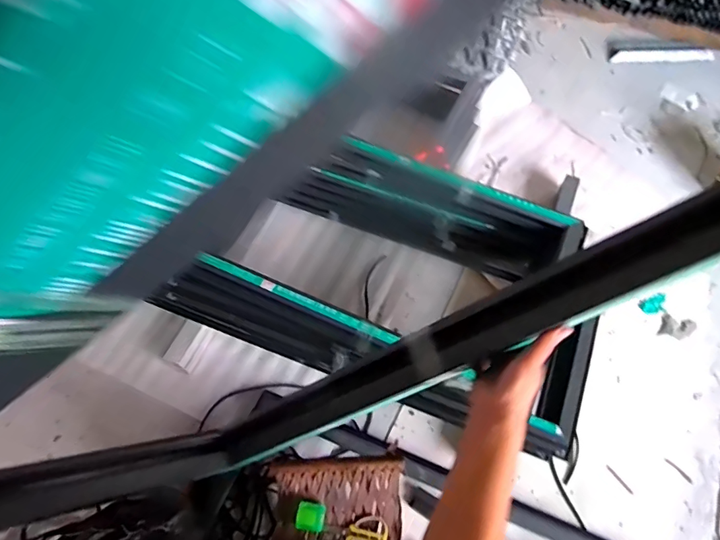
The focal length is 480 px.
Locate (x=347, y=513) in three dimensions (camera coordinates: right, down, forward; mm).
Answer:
(-28, 574, 1115)

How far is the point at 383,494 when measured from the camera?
3.691ft

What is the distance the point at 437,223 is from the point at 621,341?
32.04 inches

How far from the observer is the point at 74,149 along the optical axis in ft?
0.28

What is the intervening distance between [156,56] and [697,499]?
1816mm

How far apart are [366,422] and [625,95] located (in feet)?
6.41

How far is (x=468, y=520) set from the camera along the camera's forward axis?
17.52 inches

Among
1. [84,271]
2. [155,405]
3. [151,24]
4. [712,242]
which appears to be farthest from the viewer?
[155,405]

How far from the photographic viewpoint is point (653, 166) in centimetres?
201.0

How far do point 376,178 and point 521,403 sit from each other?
1045mm

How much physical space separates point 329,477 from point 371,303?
0.68 m

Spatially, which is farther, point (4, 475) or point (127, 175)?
point (4, 475)

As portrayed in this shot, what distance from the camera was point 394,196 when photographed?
1.47 meters

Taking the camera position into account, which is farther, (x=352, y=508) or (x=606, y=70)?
(x=606, y=70)

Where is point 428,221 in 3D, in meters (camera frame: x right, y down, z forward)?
(0.217, -0.151, 1.485)

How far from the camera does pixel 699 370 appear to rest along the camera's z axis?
1.57 metres

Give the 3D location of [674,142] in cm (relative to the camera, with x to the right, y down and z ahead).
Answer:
(143.2, -57.8, 209.2)

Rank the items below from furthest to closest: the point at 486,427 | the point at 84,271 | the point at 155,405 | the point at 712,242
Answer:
the point at 155,405 → the point at 486,427 → the point at 712,242 → the point at 84,271

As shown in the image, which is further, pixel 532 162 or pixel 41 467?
pixel 532 162

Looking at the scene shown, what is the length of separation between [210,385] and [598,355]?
4.313 ft

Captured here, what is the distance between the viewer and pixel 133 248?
0.383 ft

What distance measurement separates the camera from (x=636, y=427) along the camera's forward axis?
147.3cm

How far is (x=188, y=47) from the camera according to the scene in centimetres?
7.4
